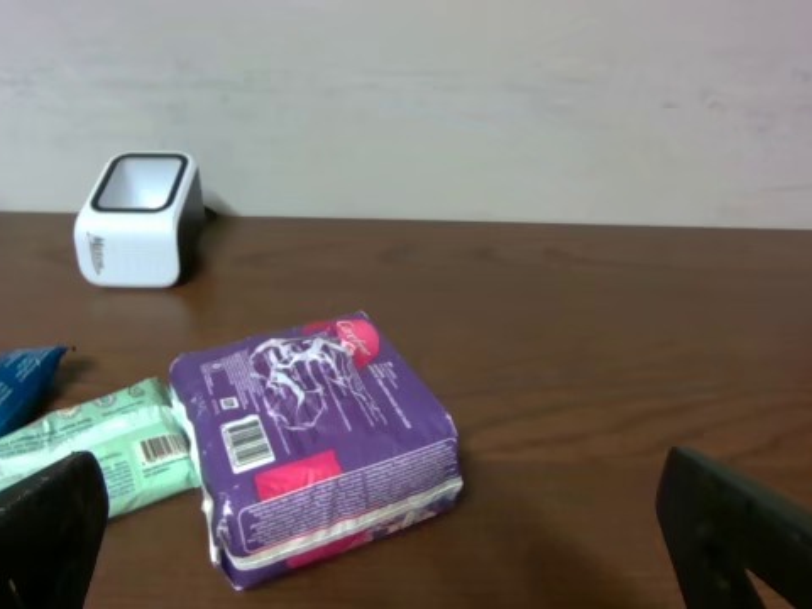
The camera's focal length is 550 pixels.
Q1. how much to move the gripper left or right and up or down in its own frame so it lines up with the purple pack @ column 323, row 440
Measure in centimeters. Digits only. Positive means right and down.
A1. [-2.4, 9.2]

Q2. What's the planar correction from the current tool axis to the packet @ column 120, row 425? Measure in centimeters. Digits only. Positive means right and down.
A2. [-13.5, 10.9]

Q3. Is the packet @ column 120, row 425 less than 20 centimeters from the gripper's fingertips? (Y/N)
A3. N

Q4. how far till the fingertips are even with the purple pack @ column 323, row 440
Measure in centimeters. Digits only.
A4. 13.1

